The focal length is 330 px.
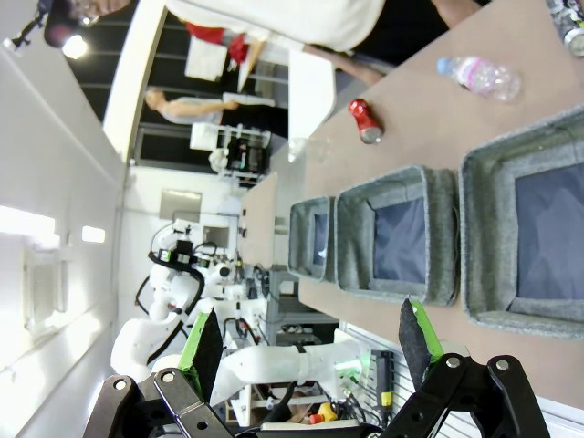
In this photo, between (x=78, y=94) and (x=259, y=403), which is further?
(x=78, y=94)

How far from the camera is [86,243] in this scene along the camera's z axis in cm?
363.4

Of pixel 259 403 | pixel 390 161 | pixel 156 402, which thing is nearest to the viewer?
pixel 156 402

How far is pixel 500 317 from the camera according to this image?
34.7cm

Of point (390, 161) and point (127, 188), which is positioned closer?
point (390, 161)

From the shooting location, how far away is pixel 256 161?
17.873 feet

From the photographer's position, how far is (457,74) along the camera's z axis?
1.423 feet

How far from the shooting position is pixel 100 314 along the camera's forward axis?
408.8 centimetres

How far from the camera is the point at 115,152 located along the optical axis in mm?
4764

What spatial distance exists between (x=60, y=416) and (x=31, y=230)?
176.1 cm

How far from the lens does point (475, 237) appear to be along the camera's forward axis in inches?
15.32

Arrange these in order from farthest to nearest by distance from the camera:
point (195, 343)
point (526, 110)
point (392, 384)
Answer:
1. point (392, 384)
2. point (526, 110)
3. point (195, 343)

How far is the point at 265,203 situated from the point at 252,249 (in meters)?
0.41

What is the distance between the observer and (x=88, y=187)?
3.66 metres

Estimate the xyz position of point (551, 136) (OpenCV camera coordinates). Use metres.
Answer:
(0.302, -0.107, 0.291)

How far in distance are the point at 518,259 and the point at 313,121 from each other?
1.34 m

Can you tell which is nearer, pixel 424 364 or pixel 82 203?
pixel 424 364

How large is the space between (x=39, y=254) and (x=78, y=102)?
5.376 ft

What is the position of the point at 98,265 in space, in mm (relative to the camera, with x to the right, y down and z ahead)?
(-2678, 498, 4105)

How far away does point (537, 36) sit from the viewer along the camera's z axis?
1.055 ft

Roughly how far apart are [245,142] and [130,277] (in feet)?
10.17

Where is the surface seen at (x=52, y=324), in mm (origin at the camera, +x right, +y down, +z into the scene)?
(-2236, 893, 2483)

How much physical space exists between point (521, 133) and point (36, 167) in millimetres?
3061
